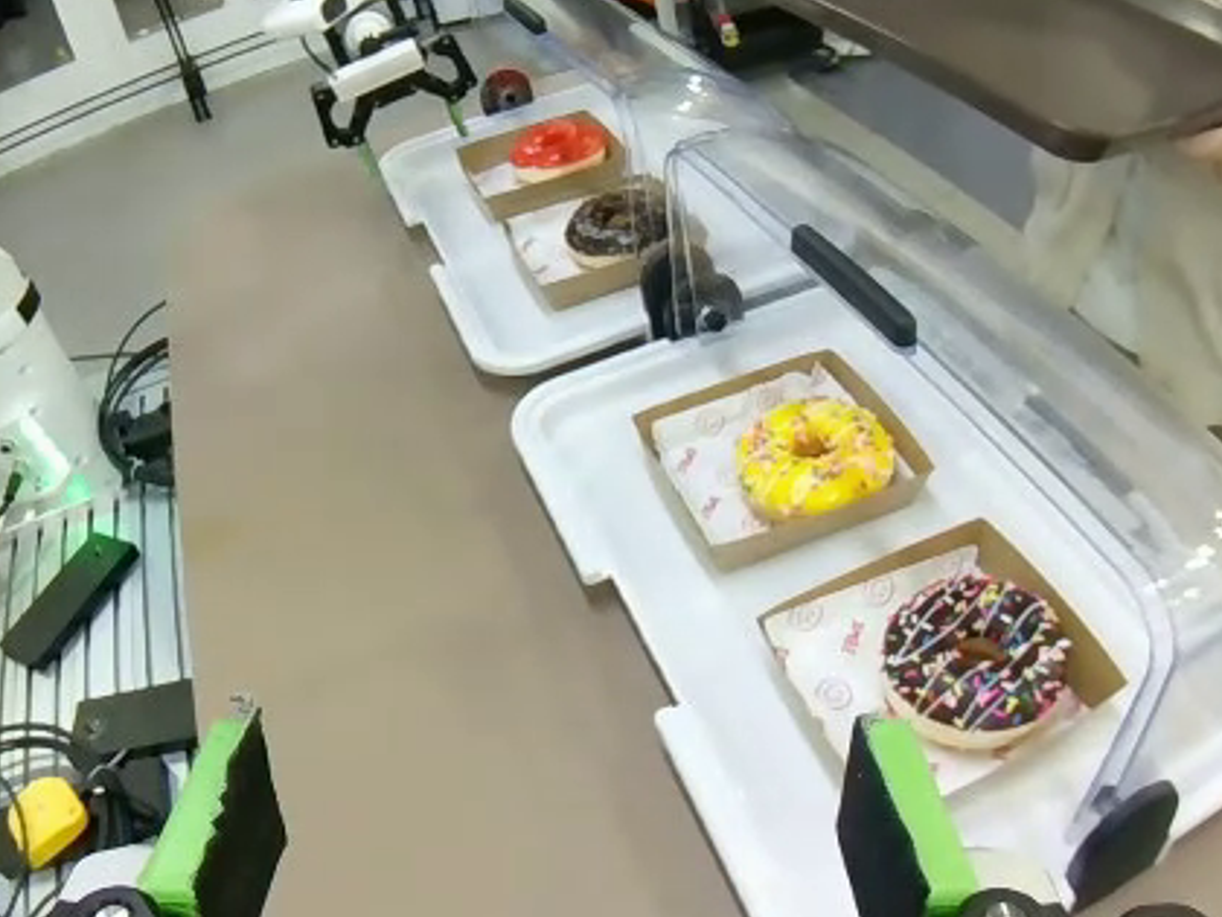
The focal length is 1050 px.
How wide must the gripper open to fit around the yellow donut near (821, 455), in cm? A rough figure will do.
9

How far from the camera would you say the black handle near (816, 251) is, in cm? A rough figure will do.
46

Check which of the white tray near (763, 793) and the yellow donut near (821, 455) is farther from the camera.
yellow donut

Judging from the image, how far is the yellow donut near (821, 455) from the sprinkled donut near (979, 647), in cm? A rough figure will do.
17

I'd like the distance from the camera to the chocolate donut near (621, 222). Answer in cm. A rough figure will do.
85

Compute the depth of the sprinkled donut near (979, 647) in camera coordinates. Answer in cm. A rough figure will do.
46

